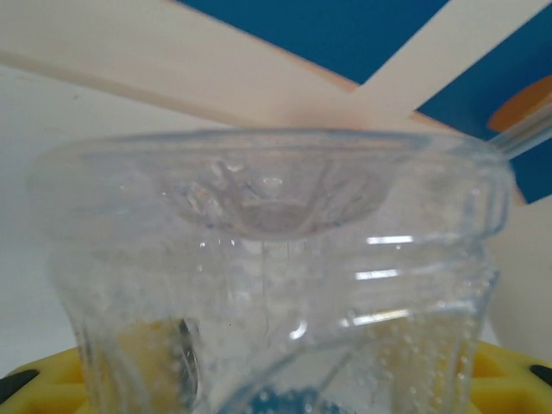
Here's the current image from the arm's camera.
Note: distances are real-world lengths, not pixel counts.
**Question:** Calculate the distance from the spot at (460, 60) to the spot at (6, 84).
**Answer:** 20.8 inches

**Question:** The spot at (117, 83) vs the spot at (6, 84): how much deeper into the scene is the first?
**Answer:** 2.4 inches

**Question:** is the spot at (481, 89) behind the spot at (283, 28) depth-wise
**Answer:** Yes

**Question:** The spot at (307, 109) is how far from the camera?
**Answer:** 19.0 inches

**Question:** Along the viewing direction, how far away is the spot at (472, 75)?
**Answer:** 19.1 inches

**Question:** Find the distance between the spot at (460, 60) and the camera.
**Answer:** 17.9 inches

